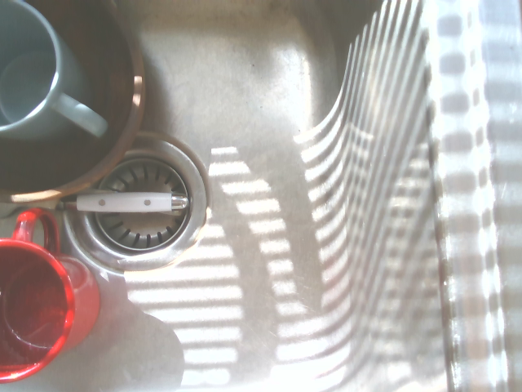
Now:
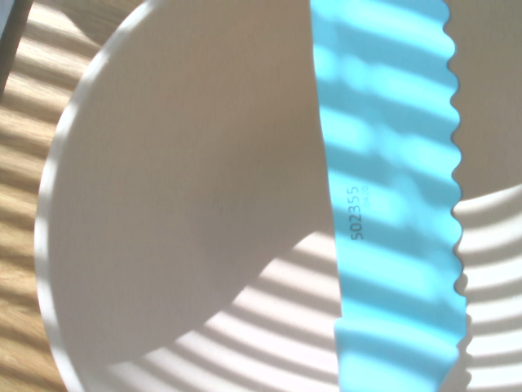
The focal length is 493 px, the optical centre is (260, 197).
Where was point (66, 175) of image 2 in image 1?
out of view
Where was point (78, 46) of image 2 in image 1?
out of view
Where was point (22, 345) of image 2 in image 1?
out of view
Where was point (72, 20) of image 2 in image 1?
out of view
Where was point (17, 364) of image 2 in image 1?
out of view
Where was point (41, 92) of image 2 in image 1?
out of view
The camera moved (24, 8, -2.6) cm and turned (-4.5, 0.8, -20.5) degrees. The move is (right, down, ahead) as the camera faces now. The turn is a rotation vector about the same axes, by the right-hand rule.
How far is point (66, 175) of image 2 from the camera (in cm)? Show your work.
Match in image 1: out of view, so can't triangulate
Depth ≈ 17.1 cm
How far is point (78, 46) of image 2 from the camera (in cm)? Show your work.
Match in image 1: out of view, so can't triangulate
Depth ≈ 26.1 cm
